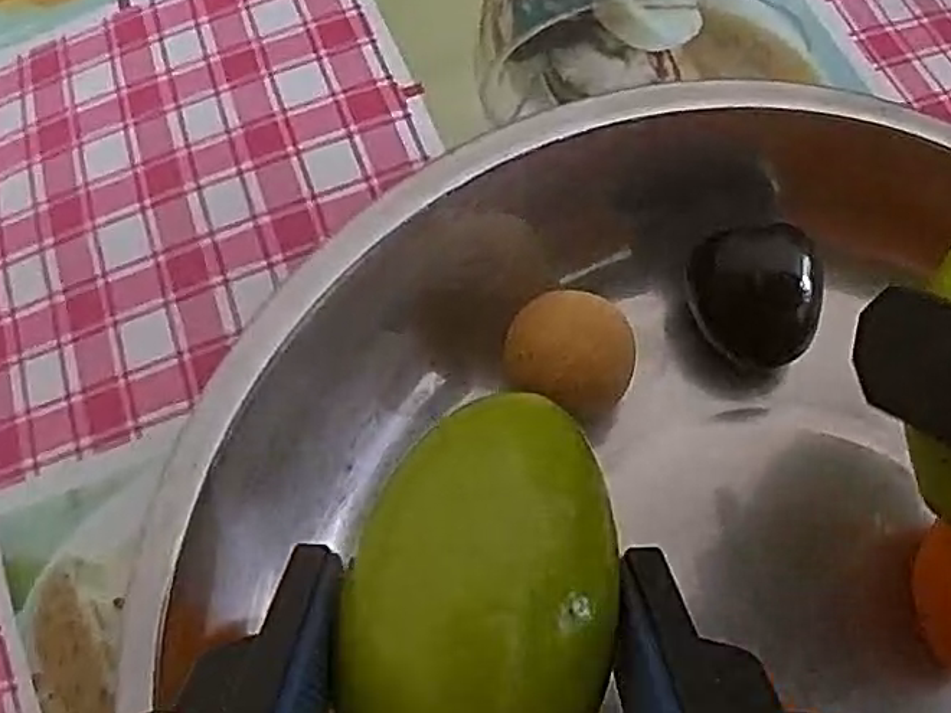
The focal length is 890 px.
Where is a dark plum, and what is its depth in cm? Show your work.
Pixel: (754, 288)
Edges: (750, 225), (758, 374)
Size in pixels = sqrt((758 - 750)**2 + (374 - 225)**2) = 149 px
Physical size ~ 3.0 cm
Distance from the camera = focal length * physical size / size in pixels = 890 * 3.0 / 149 = 17.9 cm
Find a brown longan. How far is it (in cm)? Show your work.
Pixel: (568, 347)
Edges: (514, 320), (631, 381)
Size in pixels = sqrt((631 - 514)**2 + (381 - 320)**2) = 132 px
Physical size ~ 2.5 cm
Distance from the camera = focal length * physical size / size in pixels = 890 * 2.5 / 132 = 16.9 cm
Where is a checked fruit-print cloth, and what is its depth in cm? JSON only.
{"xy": [104, 187], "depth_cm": 20.4}
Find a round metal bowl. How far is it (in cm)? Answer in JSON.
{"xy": [306, 332], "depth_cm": 15.3}
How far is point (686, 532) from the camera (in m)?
0.17
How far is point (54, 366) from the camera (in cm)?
18.6
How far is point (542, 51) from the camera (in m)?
0.22
